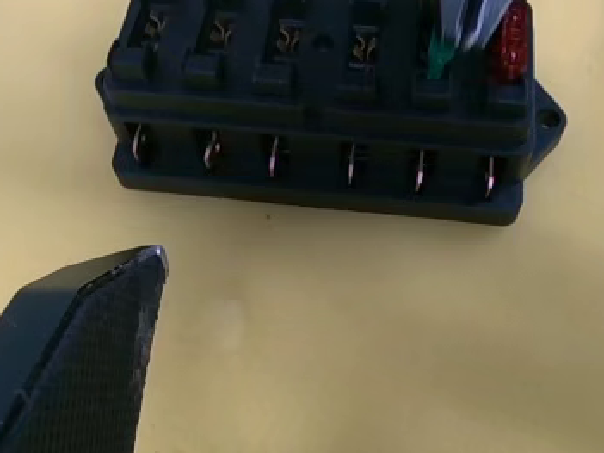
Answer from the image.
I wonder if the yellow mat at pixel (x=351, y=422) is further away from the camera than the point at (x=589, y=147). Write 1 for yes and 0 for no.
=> 0
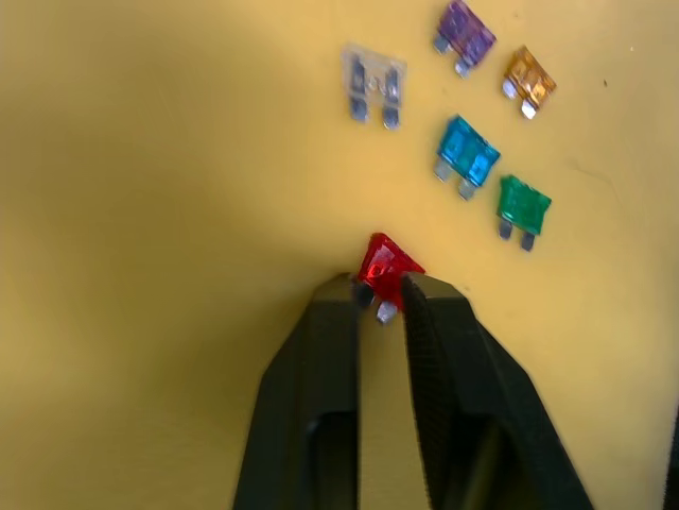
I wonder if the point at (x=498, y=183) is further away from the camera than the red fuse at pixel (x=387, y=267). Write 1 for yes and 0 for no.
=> 1
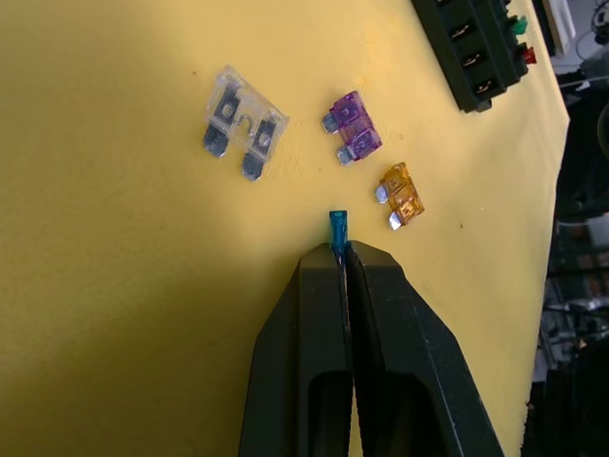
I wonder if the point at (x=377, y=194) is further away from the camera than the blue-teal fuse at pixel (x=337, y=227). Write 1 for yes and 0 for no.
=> 1
